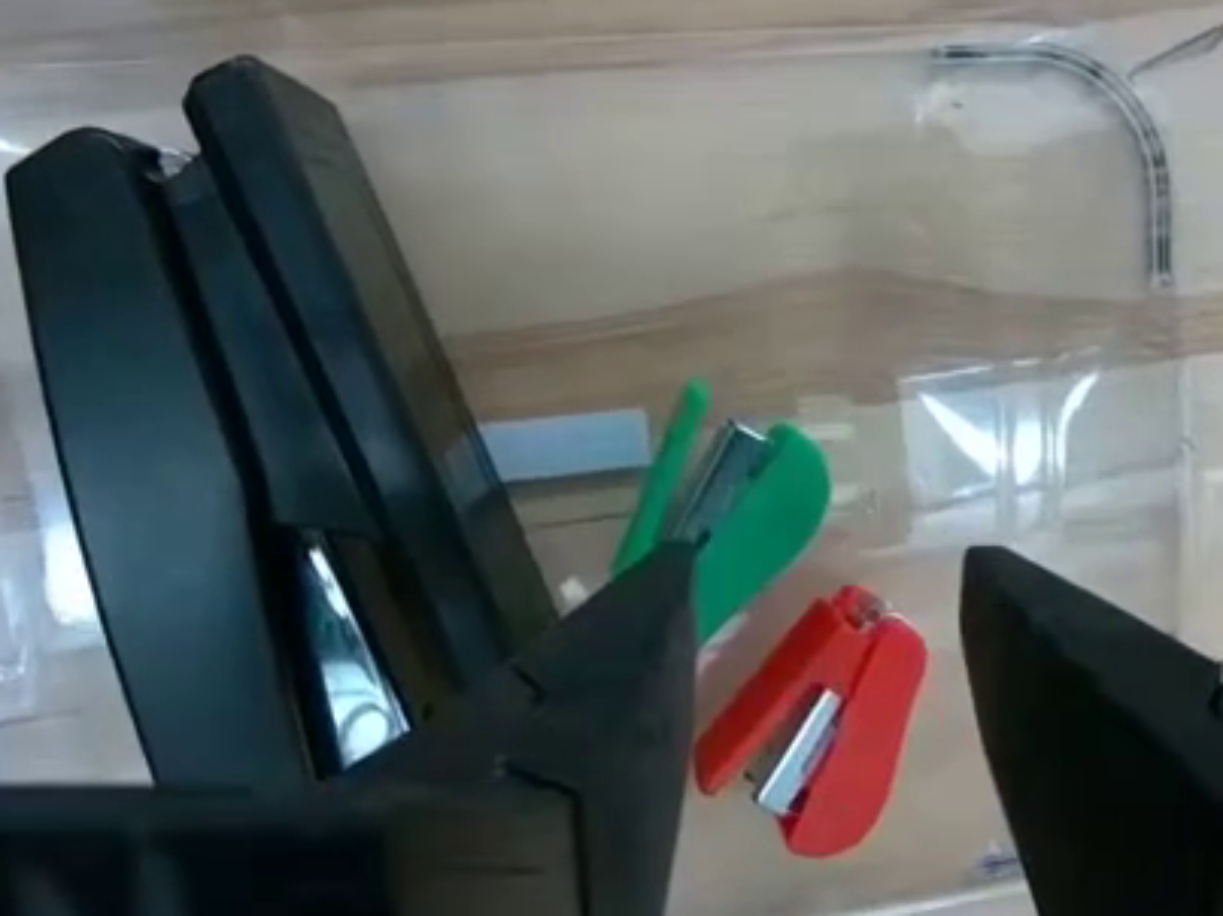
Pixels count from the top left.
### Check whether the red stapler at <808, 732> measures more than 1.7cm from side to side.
yep

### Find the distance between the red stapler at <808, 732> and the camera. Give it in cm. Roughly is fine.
15

